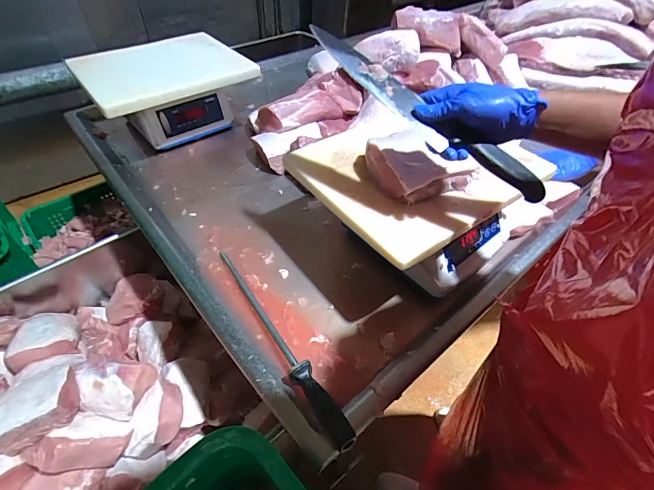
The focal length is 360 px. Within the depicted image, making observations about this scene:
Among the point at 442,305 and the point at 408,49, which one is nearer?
the point at 442,305

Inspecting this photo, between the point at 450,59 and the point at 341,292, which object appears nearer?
the point at 341,292

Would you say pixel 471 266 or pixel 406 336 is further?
pixel 471 266

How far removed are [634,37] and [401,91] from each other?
1.366m

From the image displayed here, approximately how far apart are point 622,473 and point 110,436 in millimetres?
725

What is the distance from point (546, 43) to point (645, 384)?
1.480 metres

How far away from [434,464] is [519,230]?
0.628 metres

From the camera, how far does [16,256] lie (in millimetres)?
922

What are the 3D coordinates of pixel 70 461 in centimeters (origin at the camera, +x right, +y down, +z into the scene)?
(-43.2, 36.6, 60.2)

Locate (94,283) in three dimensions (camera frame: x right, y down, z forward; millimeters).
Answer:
(-660, 109, 1014)

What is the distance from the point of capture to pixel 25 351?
2.498 ft

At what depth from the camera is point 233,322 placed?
0.578 metres

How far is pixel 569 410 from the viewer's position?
325 millimetres

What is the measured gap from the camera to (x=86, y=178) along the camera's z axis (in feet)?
7.835

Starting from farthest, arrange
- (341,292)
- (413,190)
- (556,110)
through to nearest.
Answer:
(341,292)
(413,190)
(556,110)

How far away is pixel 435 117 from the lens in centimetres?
43.6

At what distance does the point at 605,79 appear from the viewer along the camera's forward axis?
122.5cm

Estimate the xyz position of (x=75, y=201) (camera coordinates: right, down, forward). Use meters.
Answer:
(-0.966, -0.169, 1.371)

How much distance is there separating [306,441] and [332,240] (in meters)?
0.376

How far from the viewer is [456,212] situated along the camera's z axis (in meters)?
0.542

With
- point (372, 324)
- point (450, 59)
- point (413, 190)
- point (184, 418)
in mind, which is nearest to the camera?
point (413, 190)

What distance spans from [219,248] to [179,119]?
430 mm

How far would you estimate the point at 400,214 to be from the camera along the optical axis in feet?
1.742
